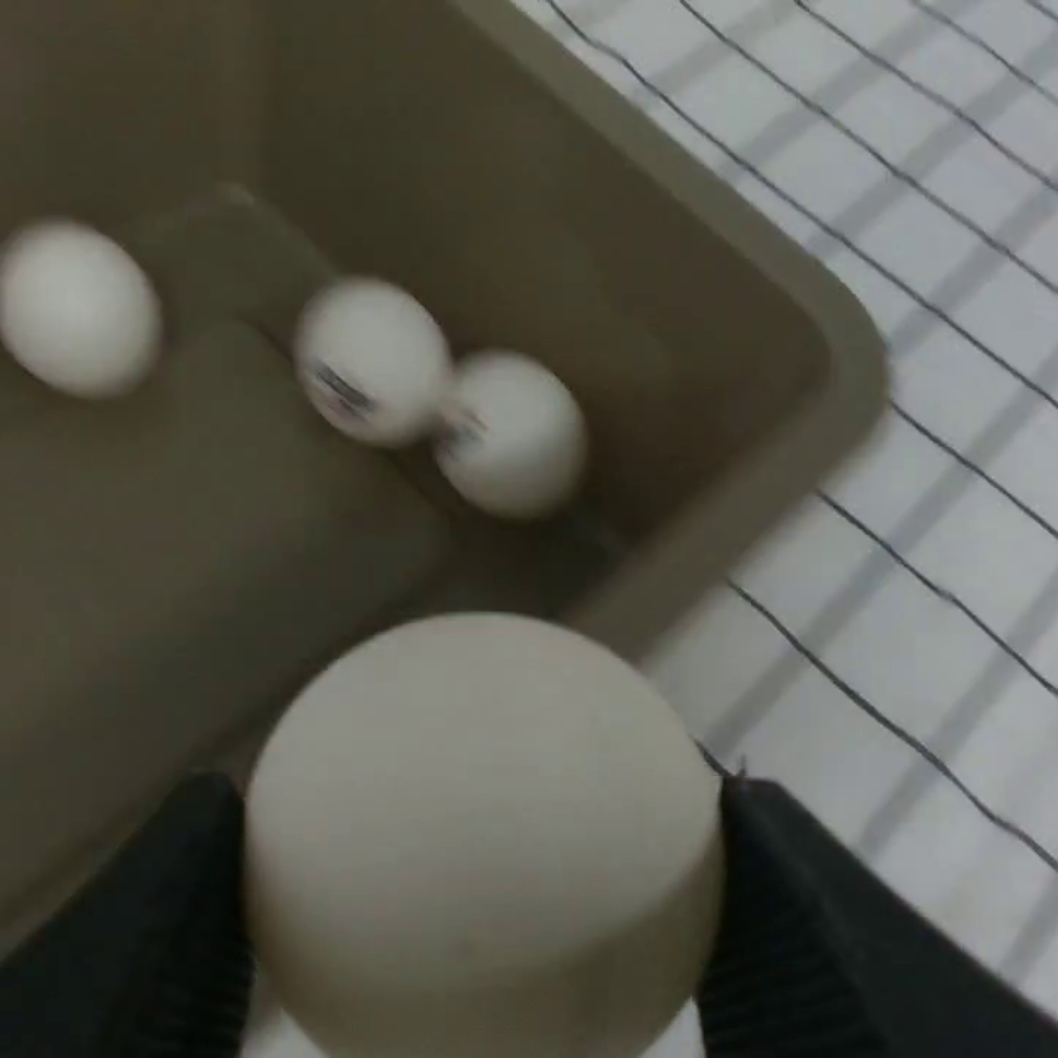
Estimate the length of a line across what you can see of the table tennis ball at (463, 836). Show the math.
Actual size ≈ 3.8 cm
Opposite edges: (247, 836), (717, 836)
Size in the image = 717 − 247 = 470 px
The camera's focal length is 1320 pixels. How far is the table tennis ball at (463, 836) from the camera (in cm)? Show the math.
Distance = focal length × actual size ÷ size in the image = 1320 × 3.8 ÷ 470 = 10.7 cm
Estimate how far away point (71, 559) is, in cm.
33.9
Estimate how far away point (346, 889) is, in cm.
10.0
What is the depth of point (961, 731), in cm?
35.8
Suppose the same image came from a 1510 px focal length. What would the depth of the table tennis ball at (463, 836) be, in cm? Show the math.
Distance = focal length × actual size ÷ size in the image = 1510 × 3.8 ÷ 470 = 12.2 cm
